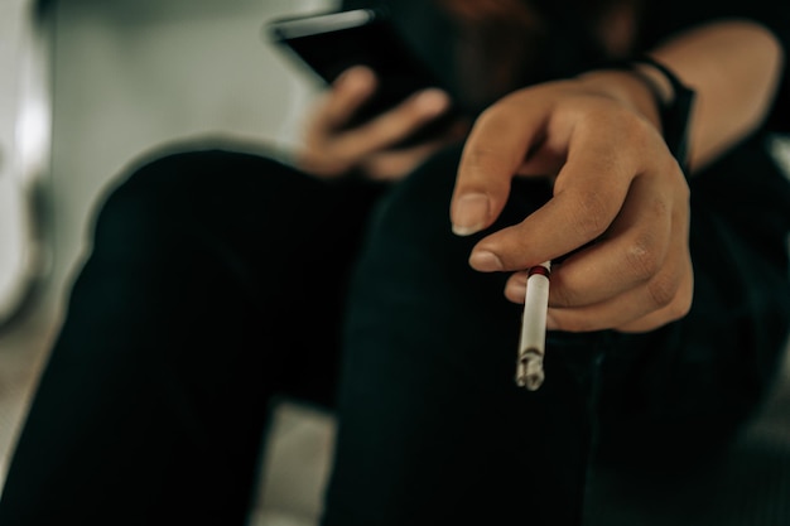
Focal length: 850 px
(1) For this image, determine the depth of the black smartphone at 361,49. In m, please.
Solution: 0.575 m
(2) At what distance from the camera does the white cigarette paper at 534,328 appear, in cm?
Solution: 28.0 cm
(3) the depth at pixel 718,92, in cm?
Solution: 45.2 cm
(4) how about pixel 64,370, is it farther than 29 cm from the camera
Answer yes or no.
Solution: yes
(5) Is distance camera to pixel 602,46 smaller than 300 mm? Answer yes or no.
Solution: no
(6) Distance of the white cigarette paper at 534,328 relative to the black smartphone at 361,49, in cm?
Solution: 34.5 cm
